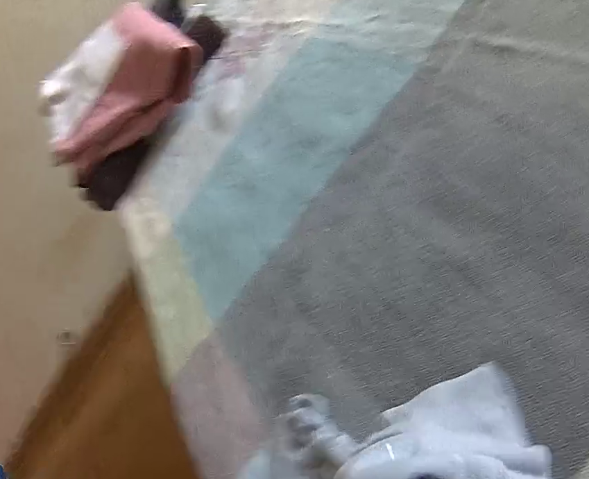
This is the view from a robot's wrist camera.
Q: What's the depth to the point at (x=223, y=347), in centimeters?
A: It's about 33.7 cm away.
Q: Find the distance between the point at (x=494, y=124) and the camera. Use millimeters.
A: 259 mm from the camera.
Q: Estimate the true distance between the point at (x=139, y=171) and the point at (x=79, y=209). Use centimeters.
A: About 94.1 cm.
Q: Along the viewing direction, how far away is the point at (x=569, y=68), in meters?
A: Maybe 0.236 m.
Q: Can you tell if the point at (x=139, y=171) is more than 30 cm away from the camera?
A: yes
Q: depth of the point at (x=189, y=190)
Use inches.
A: Around 20.1 in.
